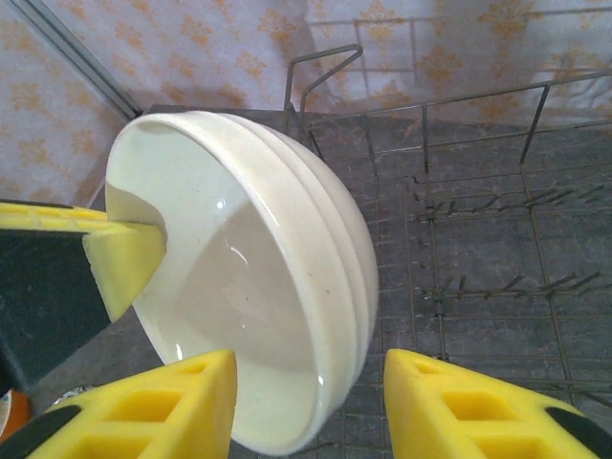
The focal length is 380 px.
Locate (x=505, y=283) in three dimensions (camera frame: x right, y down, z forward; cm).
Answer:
(22.4, 6.6, 42.6)

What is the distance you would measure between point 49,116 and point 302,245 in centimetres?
78.2

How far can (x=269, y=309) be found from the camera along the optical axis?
166mm

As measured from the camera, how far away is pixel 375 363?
428mm

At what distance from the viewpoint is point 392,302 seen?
45.4 centimetres

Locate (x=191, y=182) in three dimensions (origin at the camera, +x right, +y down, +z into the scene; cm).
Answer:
(-4.7, -1.8, 14.8)

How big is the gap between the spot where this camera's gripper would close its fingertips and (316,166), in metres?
0.055

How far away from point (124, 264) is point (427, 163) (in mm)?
436

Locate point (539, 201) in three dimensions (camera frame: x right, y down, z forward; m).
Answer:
(0.283, -0.031, 0.457)

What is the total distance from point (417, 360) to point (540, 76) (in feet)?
1.588

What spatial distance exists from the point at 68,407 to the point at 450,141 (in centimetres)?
54.7

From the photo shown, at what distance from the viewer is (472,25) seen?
0.414 m

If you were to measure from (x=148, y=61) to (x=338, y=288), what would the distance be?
0.710 metres

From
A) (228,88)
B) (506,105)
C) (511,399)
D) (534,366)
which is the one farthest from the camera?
(228,88)

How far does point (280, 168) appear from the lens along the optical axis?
0.320 feet

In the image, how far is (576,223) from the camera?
1.419ft

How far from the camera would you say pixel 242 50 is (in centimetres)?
56.3

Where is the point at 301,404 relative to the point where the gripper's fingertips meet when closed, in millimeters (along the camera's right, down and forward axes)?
(-3, 31, 44)

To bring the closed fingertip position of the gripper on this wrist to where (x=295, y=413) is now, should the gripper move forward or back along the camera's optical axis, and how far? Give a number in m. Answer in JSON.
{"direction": "forward", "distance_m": 0.041}

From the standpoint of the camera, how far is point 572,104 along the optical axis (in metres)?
0.459

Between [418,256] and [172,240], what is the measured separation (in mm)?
366

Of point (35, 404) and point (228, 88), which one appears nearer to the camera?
point (35, 404)

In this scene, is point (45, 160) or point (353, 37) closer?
point (353, 37)

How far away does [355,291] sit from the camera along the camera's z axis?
0.102 metres

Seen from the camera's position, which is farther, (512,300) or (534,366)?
(512,300)

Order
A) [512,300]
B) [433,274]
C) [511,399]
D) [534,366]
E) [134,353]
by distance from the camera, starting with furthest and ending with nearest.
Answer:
[134,353]
[433,274]
[512,300]
[534,366]
[511,399]

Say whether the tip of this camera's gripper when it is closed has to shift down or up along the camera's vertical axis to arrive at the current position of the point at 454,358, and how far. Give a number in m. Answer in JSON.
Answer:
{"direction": "down", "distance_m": 0.109}
